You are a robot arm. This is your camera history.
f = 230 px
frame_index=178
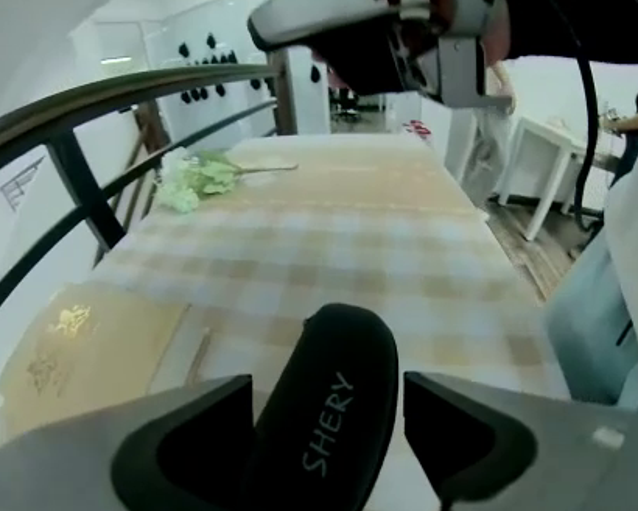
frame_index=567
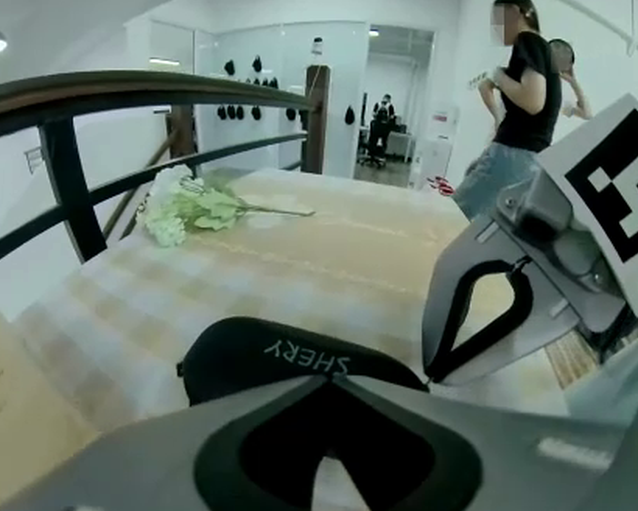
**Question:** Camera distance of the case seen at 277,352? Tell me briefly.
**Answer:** The camera is 12.4 cm from the case seen at 277,352.

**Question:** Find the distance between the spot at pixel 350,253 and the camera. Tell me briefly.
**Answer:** Looks like 32.6 cm.

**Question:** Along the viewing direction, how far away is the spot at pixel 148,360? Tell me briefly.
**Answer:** Somewhere near 16.3 cm.

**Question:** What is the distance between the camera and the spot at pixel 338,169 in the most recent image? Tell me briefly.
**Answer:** Approximately 358.3 cm.

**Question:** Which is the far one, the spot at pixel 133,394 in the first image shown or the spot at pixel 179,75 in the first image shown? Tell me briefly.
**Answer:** Probably the spot at pixel 179,75 in the first image shown.

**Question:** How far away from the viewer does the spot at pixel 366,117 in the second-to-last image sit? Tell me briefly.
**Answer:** Approximately 441.7 cm.

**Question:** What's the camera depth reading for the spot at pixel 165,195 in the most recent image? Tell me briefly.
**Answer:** It's roughly 29.2 cm from the lens.

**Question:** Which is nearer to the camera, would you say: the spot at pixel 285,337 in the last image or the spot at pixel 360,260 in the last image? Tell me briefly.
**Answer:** The closer one is the spot at pixel 285,337 in the last image.

